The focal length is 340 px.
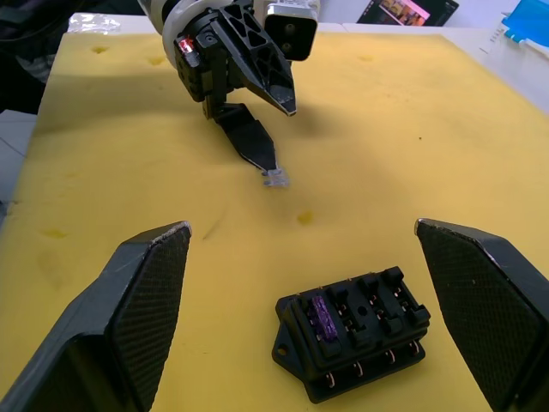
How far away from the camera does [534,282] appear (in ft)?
0.214

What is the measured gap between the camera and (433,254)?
97 mm

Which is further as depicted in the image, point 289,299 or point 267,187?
point 267,187

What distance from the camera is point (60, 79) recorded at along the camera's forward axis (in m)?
0.312

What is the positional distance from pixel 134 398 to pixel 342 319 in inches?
4.57

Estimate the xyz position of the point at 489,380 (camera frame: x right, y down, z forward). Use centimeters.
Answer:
(4.5, 3.8, 7.2)

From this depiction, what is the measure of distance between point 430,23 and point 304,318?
1.162 meters

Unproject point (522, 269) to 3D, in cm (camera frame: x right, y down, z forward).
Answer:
(4.9, 1.4, 6.8)

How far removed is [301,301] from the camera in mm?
166

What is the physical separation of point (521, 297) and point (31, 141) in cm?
30.5

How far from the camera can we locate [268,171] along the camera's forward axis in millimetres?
262

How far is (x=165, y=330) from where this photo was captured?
0.080 metres

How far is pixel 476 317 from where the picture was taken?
76 millimetres

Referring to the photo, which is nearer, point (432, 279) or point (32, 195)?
point (432, 279)

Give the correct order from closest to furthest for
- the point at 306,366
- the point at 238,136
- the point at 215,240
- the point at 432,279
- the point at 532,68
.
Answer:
1. the point at 432,279
2. the point at 306,366
3. the point at 215,240
4. the point at 238,136
5. the point at 532,68

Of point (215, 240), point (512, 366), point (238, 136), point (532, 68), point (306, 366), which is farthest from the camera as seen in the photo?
point (532, 68)

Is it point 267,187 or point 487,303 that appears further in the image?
point 267,187

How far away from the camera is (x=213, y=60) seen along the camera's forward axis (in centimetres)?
22.5

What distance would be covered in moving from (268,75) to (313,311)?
14.3 cm

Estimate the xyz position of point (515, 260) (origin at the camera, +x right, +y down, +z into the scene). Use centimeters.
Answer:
(5.0, 1.2, 7.1)

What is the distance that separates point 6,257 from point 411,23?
124.8 centimetres

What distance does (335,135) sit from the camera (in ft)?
1.023

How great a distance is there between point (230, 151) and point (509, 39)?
19.31 inches
